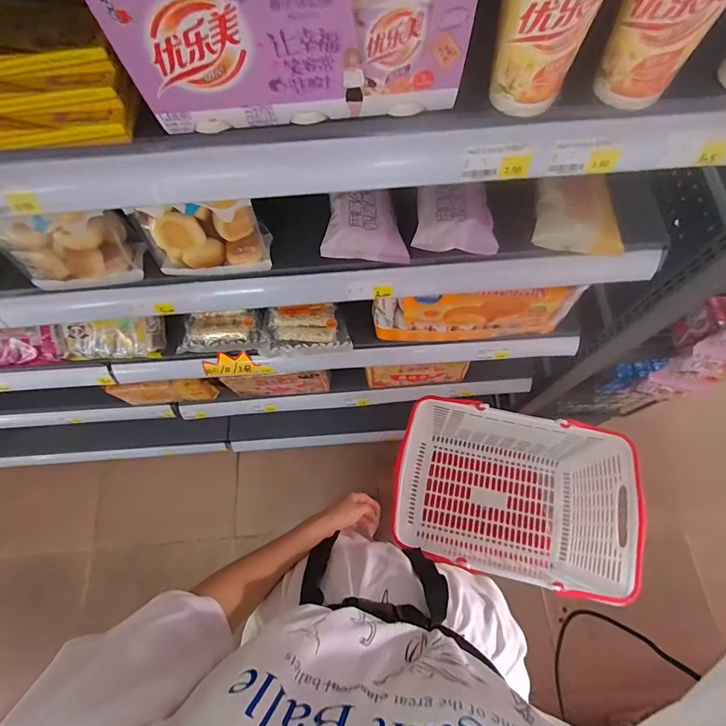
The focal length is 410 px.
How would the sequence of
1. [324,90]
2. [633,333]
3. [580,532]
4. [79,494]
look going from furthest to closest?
[79,494] > [580,532] > [633,333] > [324,90]

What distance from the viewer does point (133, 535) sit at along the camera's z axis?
1.34 metres

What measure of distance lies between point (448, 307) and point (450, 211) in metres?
0.17

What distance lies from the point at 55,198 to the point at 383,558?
1.728 feet

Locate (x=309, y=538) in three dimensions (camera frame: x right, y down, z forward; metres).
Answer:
(-0.074, 0.244, 0.568)

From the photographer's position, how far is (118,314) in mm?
565

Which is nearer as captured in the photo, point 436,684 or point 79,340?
point 436,684

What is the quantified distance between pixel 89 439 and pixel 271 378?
0.82 meters

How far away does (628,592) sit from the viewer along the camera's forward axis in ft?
2.22

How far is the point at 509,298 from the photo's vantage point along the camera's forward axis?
2.012 feet

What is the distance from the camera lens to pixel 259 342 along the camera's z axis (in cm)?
73.8

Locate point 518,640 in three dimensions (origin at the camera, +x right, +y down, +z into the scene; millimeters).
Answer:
(187, 334, 491)

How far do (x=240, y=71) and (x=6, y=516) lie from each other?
5.122 ft

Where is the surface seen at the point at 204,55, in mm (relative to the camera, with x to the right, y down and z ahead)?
(-113, -220, 292)

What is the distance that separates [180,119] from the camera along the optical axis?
0.34 meters

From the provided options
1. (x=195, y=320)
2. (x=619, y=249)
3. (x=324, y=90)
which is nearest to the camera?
(x=324, y=90)

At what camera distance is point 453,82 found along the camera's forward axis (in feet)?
1.06

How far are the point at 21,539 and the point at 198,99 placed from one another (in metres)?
1.54

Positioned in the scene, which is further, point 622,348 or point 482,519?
point 482,519

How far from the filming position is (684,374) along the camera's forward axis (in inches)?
29.93

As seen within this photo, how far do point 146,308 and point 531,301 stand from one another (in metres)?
0.55

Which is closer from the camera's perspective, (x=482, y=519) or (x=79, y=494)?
(x=482, y=519)

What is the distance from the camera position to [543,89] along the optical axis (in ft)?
1.07
